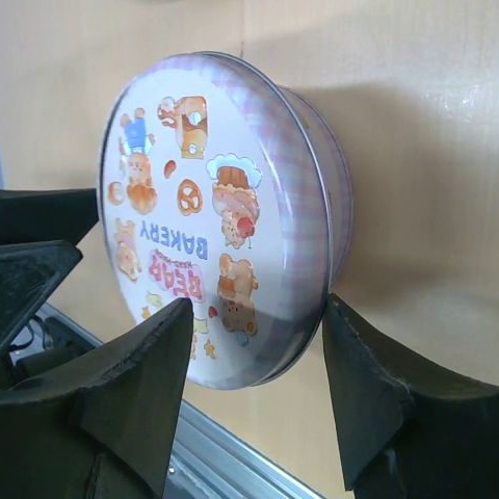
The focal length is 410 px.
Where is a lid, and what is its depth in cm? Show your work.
Position in the image: (212, 205)
Endpoints: (180, 55), (251, 385)
Apparent span = √((251 - 180)² + (385 - 55)²) = 338 px
True span ≈ 11.9 cm
Distance = focal length × true span / apparent span = 410 × 11.9 / 338 = 14.4 cm
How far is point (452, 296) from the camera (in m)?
0.173
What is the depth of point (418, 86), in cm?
16.8
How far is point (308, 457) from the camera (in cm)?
25.1
